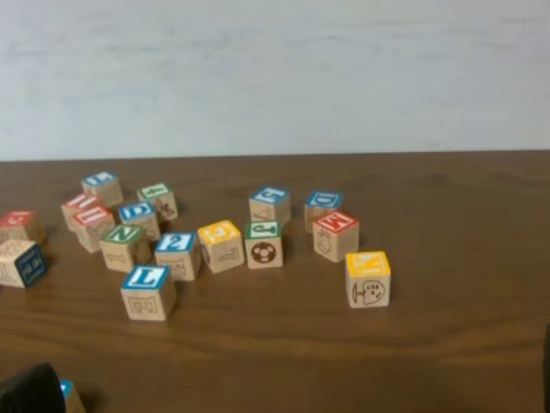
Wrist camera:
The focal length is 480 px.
<question>For a two-finger grasp, how wide is the cube at [148, 292]?
A. 2 cm
B. 8 cm
C. 4 cm
D. 1 cm</question>
<answer>C</answer>
<question>Estimate depth: the cube at [148, 292].
A. 61 cm
B. 35 cm</question>
<answer>B</answer>
